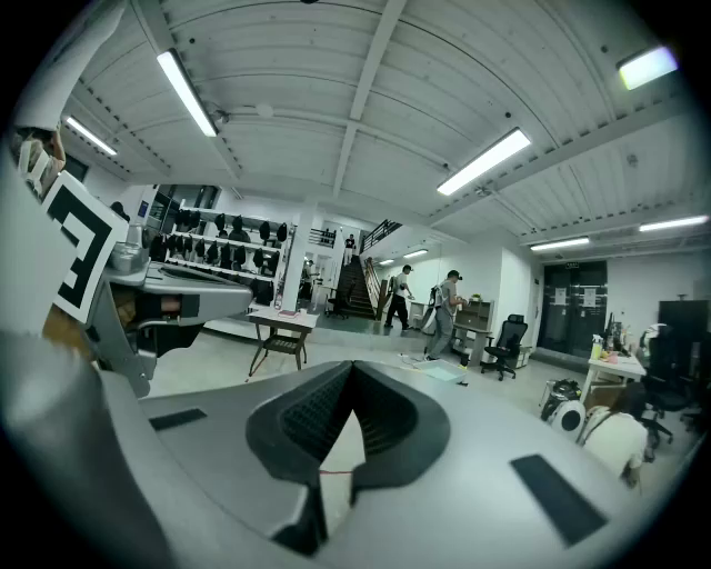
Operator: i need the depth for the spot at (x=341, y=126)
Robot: About 1.50 m.
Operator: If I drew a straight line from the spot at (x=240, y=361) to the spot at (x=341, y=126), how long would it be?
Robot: About 2.92 m.
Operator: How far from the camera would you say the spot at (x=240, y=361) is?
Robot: About 1.63 m.
